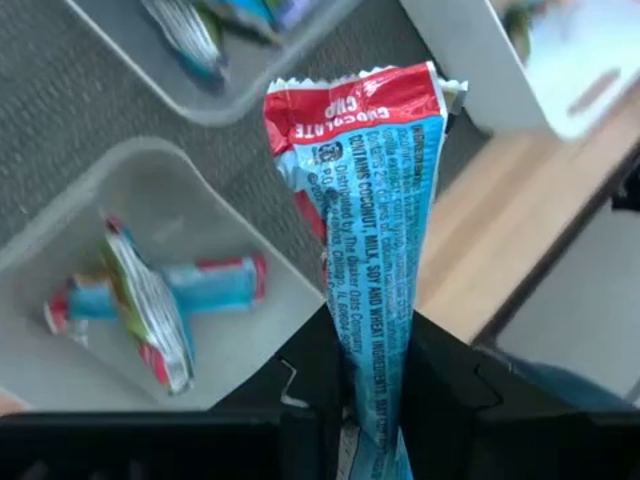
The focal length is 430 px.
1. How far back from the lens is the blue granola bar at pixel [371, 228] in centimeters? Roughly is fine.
Approximately 7 centimetres.
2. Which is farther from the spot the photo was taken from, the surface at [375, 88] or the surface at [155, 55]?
The surface at [155, 55].
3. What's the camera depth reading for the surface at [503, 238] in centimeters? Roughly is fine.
Approximately 40 centimetres.
